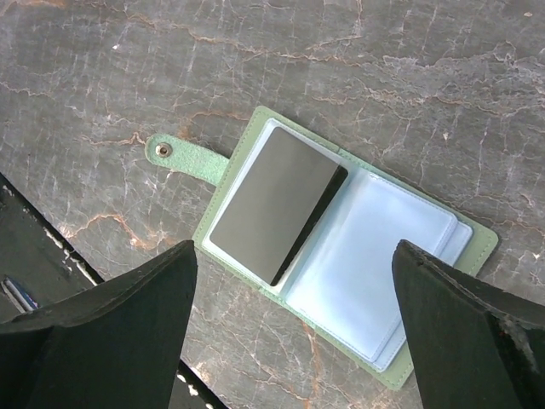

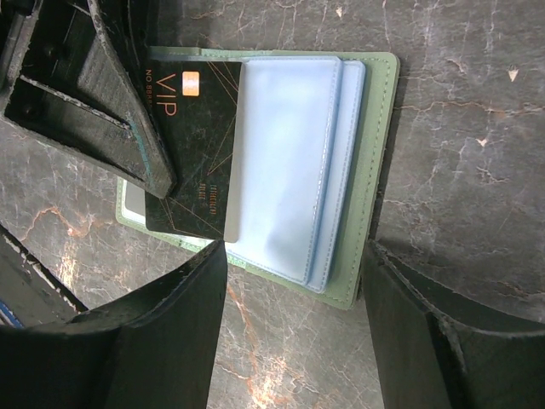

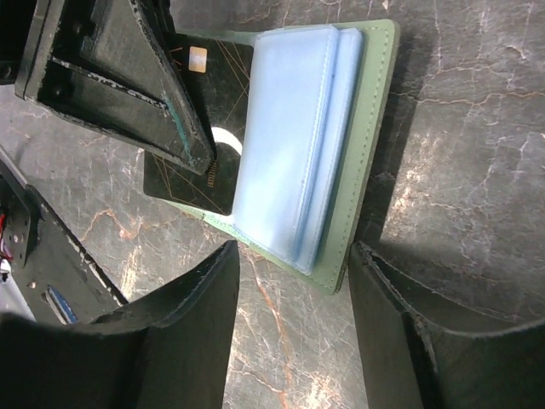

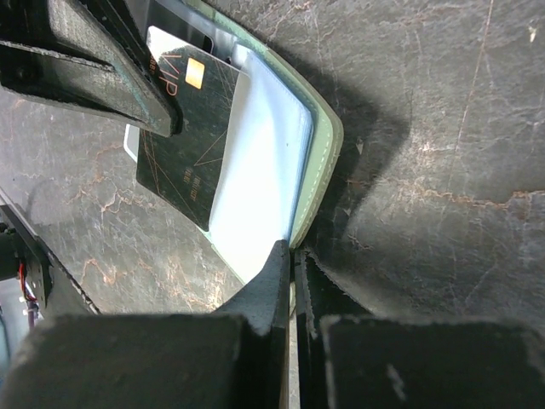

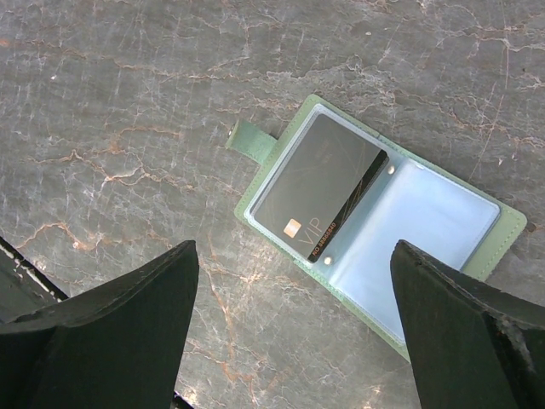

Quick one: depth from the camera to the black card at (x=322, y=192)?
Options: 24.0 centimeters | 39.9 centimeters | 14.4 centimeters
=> 24.0 centimeters
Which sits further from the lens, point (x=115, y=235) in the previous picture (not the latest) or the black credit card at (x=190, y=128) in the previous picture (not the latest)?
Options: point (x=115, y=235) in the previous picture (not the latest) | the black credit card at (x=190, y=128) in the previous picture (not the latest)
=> point (x=115, y=235) in the previous picture (not the latest)
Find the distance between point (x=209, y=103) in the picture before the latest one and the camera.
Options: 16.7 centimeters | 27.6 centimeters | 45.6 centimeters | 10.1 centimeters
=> 16.7 centimeters
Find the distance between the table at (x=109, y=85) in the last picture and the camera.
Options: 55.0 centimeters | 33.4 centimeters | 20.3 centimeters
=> 33.4 centimeters
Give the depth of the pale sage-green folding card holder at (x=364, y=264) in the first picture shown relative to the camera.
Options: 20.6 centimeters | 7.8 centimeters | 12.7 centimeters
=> 20.6 centimeters
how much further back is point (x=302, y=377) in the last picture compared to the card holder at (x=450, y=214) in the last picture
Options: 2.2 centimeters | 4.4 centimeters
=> 4.4 centimeters
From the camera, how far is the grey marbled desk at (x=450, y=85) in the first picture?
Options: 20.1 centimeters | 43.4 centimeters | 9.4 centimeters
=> 20.1 centimeters
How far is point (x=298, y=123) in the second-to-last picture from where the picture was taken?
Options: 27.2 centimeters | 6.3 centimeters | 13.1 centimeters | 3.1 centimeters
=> 13.1 centimeters
